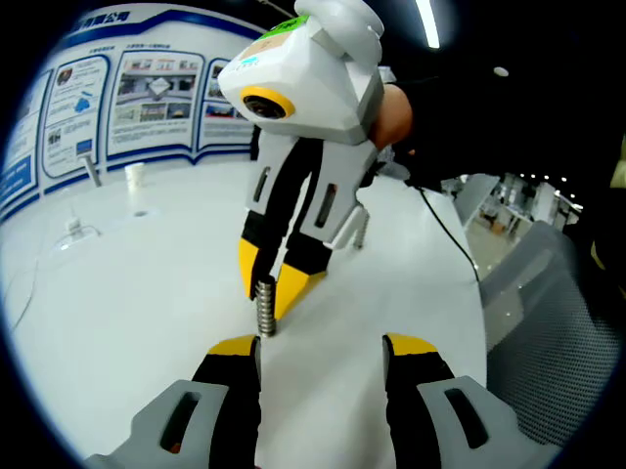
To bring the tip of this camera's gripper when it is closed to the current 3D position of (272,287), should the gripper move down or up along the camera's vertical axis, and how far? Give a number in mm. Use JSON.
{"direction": "up", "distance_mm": 25}

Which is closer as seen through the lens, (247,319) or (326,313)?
(247,319)

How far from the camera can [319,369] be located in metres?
0.137

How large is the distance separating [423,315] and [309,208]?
0.183 meters

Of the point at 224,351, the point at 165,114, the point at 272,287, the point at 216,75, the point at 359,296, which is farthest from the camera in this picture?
the point at 216,75

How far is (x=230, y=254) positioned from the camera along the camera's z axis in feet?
0.845

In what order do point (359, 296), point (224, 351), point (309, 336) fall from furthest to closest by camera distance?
point (359, 296) > point (309, 336) > point (224, 351)

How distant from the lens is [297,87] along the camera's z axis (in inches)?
2.49

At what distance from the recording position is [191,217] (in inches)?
13.33

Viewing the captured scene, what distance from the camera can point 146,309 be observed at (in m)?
0.143

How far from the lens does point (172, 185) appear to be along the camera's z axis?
0.530 meters

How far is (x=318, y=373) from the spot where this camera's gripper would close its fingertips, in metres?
0.046

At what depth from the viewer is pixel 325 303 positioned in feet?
0.679

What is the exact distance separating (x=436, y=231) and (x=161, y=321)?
0.584m

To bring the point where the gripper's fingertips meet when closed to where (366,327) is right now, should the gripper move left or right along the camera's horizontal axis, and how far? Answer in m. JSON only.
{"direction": "right", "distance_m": 0.042}

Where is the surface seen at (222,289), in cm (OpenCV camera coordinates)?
(-10.1, 5.2, 19.7)

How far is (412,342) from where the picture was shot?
9.1cm

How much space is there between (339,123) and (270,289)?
112 mm

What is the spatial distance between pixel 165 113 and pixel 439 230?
2.279 metres

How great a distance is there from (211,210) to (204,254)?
168 mm

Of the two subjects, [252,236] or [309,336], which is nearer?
[252,236]

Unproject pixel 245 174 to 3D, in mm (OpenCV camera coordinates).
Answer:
(-287, -257, 750)

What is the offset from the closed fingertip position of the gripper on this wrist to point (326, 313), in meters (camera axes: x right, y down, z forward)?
(0.004, 0.013, 0.079)

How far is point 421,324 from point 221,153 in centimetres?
249.3

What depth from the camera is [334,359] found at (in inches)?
5.81

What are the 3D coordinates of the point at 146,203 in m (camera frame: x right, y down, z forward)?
(-0.415, -0.087, 0.367)

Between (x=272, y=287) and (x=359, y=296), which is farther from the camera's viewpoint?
(x=359, y=296)
